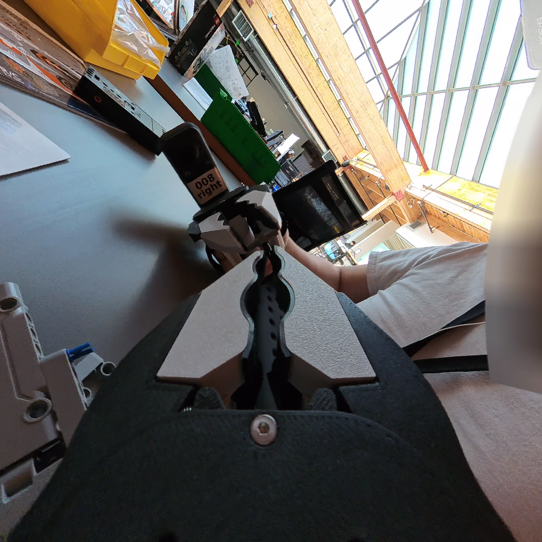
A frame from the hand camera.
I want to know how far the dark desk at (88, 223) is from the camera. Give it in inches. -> About 6.9 in
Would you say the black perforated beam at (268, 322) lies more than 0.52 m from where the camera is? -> No
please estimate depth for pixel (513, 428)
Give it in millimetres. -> About 181 mm
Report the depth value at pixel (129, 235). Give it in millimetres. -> About 202 mm
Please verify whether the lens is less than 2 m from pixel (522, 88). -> No
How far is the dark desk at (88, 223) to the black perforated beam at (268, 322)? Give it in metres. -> About 0.188 m
